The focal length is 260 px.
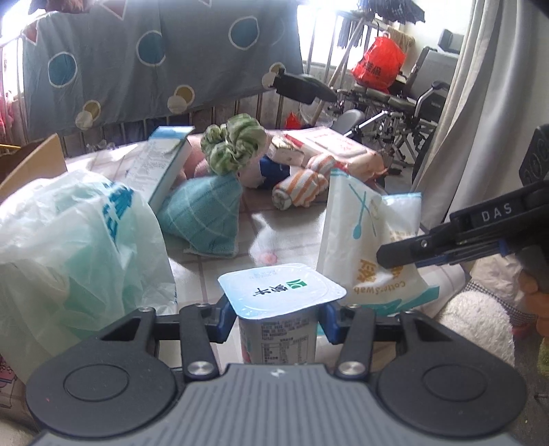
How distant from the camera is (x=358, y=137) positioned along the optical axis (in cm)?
96.7

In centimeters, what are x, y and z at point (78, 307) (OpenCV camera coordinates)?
(-12.5, 4.6, 11.8)

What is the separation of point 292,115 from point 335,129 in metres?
0.328

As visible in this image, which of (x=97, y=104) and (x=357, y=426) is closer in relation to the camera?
(x=357, y=426)

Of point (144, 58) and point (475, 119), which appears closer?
point (475, 119)

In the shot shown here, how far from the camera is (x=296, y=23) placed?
1175mm

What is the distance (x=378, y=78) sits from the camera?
108.5cm

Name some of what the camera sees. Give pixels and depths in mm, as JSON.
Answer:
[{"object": "plastic bag", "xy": [76, 240], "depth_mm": 112}, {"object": "yogurt cup", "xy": [280, 309], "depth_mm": 108}]

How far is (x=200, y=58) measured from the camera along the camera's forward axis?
44.97 inches

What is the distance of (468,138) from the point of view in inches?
29.92

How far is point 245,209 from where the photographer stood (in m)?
0.353

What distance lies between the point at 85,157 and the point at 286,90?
933 millimetres

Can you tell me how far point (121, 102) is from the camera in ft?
3.691

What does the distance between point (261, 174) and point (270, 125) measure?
1.440 metres

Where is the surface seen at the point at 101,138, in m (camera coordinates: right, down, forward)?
(-1.112, -0.592, 1.234)

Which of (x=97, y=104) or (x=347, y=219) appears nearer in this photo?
(x=347, y=219)

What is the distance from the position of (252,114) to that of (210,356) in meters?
1.714

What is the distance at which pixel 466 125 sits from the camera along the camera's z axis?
0.748 m
